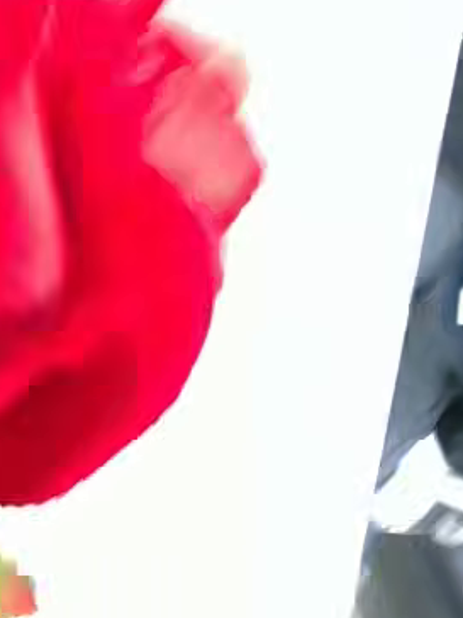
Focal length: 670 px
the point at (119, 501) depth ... 0.270 m
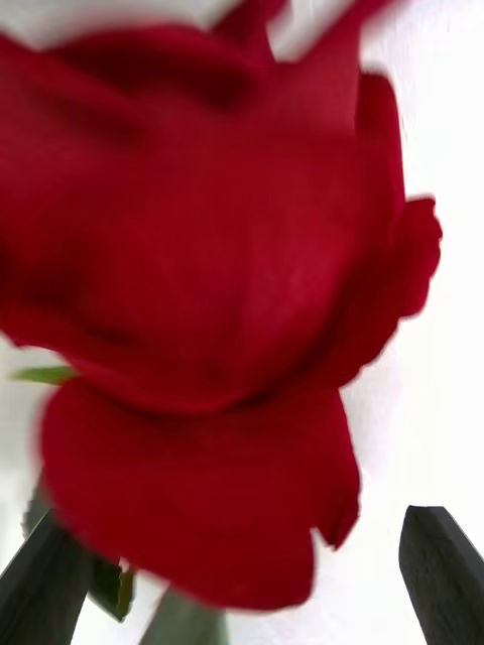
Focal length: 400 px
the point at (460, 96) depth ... 0.090 m
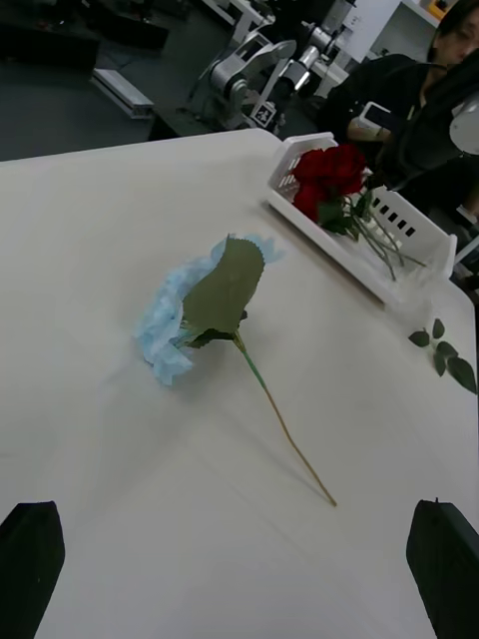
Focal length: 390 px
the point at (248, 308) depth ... 0.523 m
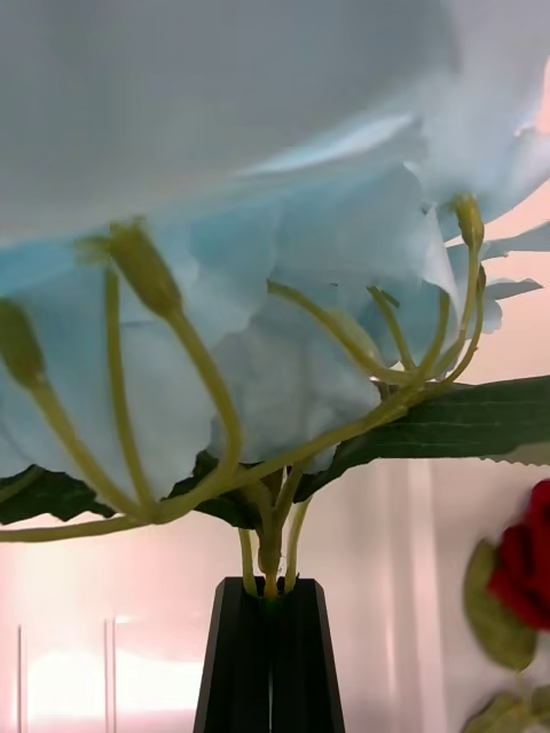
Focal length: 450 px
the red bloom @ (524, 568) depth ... 0.261 m
